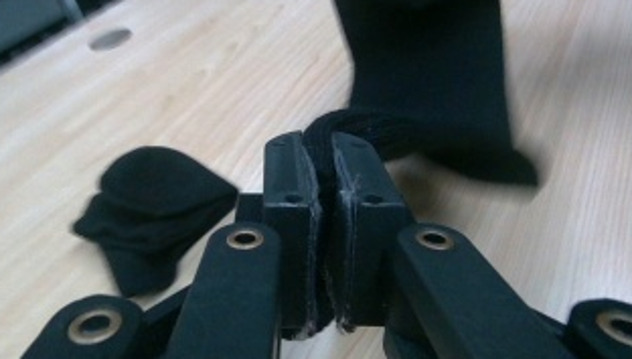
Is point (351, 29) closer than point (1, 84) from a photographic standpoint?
Yes

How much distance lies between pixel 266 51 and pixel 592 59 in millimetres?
253

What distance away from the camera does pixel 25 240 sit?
268mm

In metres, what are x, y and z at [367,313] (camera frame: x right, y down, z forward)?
(0.010, 0.026, 0.087)

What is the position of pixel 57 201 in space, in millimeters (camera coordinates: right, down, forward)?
(-179, 16, 289)

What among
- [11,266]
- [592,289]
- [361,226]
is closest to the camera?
[361,226]

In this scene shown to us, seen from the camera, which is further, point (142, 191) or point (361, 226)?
point (142, 191)

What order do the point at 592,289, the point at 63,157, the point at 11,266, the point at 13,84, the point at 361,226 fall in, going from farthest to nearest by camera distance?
1. the point at 13,84
2. the point at 63,157
3. the point at 11,266
4. the point at 592,289
5. the point at 361,226

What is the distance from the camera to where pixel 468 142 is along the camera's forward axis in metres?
0.181

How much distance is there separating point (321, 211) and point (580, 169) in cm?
21.6

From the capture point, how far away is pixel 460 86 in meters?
0.195

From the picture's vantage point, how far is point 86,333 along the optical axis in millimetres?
56

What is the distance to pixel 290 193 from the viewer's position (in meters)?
0.084

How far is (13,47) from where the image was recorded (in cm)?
146.9

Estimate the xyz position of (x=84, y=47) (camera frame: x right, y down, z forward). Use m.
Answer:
(-0.265, -0.150, 0.471)

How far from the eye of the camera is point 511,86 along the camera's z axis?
0.313m

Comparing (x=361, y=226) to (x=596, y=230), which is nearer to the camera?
(x=361, y=226)

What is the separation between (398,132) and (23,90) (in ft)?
1.384

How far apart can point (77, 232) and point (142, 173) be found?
4.9 cm

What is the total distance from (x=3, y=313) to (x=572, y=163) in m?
0.326

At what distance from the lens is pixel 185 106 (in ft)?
1.154

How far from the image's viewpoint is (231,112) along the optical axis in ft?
1.103

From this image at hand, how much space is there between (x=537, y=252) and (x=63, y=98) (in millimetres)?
400
